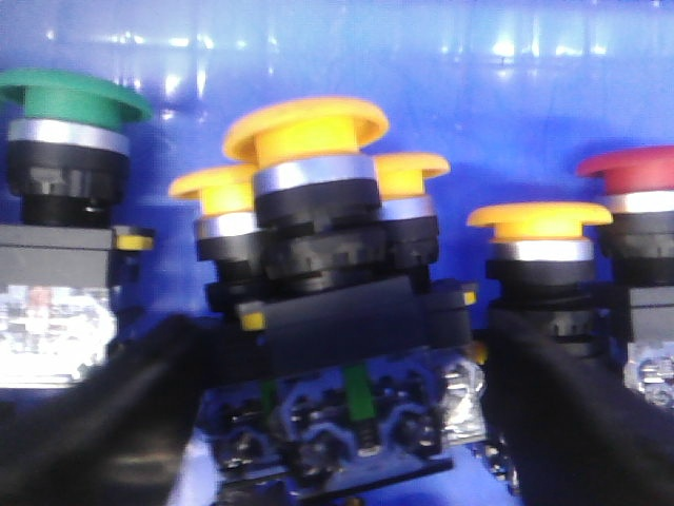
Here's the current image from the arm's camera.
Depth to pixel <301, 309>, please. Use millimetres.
That's 106 millimetres.
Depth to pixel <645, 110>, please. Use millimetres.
That's 176 millimetres.
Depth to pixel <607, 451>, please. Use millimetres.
That's 69 millimetres.
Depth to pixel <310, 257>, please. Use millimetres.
That's 109 millimetres.
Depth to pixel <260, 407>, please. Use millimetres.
That's 131 millimetres.
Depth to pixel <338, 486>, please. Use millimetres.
That's 104 millimetres.
